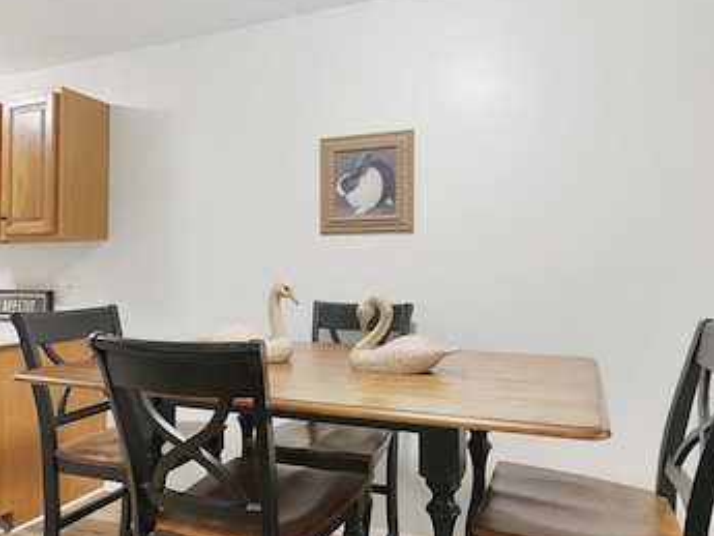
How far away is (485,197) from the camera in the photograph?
2372mm

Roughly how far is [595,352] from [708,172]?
2.66 feet

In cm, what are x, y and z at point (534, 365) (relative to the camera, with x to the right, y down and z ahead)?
(56, 31, 168)

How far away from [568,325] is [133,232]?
2385 mm

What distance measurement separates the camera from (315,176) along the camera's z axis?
2.70m

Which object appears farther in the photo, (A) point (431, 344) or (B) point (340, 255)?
(B) point (340, 255)

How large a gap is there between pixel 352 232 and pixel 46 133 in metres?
1.77

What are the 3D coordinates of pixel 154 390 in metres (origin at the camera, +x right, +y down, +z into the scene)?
(-0.45, 0.27, 1.20)

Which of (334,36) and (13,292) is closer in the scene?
(334,36)

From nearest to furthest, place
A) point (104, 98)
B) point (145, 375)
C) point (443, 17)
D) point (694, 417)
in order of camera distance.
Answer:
1. point (145, 375)
2. point (694, 417)
3. point (443, 17)
4. point (104, 98)

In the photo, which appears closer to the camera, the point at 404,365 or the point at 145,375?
the point at 145,375

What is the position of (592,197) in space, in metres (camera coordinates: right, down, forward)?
(0.96, -0.29, 2.20)

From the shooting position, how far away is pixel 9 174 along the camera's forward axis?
305 cm

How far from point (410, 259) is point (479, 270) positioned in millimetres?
318

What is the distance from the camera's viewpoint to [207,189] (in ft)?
9.66

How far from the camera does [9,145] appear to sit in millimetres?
3059

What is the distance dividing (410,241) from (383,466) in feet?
3.54

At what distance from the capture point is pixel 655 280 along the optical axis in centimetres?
211

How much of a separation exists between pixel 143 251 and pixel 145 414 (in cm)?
197

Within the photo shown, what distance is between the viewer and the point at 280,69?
279 cm

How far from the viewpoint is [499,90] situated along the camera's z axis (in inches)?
92.9

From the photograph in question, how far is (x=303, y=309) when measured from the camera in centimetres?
272

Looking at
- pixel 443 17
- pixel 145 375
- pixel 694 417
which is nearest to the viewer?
pixel 145 375
